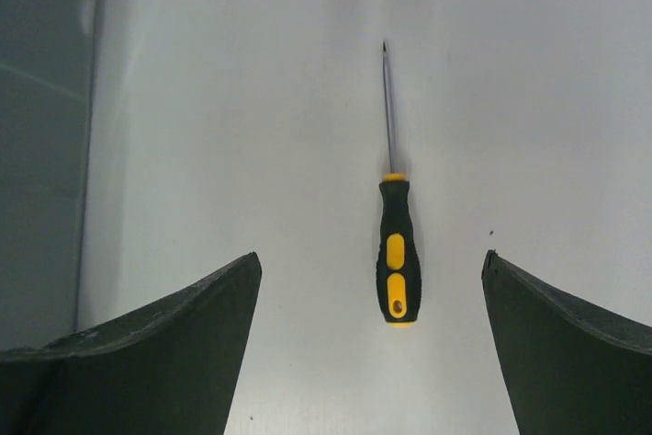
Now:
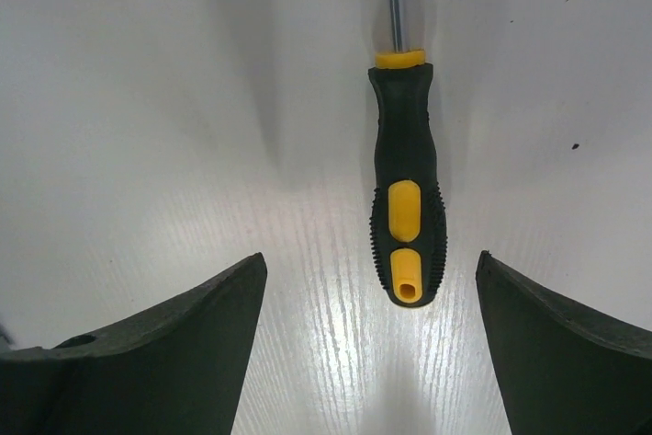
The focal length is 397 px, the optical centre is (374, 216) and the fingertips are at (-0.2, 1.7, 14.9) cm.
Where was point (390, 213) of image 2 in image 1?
[387, 253]
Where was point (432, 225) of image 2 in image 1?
[411, 262]
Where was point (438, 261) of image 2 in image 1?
[417, 290]
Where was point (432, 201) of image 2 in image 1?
[410, 249]
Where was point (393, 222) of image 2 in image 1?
[389, 257]
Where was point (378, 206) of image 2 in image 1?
[381, 252]
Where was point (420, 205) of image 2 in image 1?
[404, 248]
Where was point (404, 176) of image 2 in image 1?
[395, 231]
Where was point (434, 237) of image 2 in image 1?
[414, 272]
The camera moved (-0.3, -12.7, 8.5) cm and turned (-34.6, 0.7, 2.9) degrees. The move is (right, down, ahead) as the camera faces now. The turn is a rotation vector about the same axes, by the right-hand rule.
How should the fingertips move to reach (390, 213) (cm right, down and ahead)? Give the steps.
In image 1: (387, 253)
Lens distortion: small
With the camera's turn undone = (387, 253) rotated by (34.6, -0.7, -2.9) degrees = (379, -7)
Disparity in y = -7 - 213 = -220 px
Pixels from centre = -7 - 216 = -223 px
Depth = (focal length · move down - pixels from centre · move ahead) / disparity = (397 · (-12.7) - (-223) · 8.5) / (-220) = (-5041.9 - (-1895.5)) / (-220) = -3146.4 / (-220) = 14.3 cm
Right of the camera = (x - centre x) · depth / focal length = (390 - 374) · 14.3 / 397 = 0.6 cm
Down from the camera = (y - centre y) · depth / focal length = (213 - 216) · 14.3 / 397 = -0.1 cm
From the fingertips = (right, down, depth) - fingertips = (0.6, -0.1, 14.3) - (-0.2, 1.7, 14.9) = (0.8, -1.8, -0.6) cm
Is that point where the fingertips would close? maybe
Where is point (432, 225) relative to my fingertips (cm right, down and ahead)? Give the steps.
In image 1: (411, 262)
Lens distortion: small
With the camera's turn undone = (411, 262) rotated by (34.6, -0.7, -2.9) degrees = (406, 3)
Disparity in y = 3 - 225 = -222 px
Pixels from centre = 3 - 216 = -213 px
Depth = (focal length · move down - pixels from centre · move ahead) / disparity = (397 · (-12.7) - (-213) · 8.5) / (-222) = (-5041.9 - (-1810.5)) / (-222) = -3231.4 / (-222) = 14.6 cm
Right of the camera = (x - centre x) · depth / focal length = (432 - 374) · 14.6 / 397 = 2.1 cm
Down from the camera = (y - centre y) · depth / focal length = (225 - 216) · 14.6 / 397 = 0.3 cm
From the fingertips = (right, down, depth) - fingertips = (2.1, 0.3, 14.6) - (-0.2, 1.7, 14.9) = (2.3, -1.4, -0.3) cm
Is that point where the fingertips would close? maybe
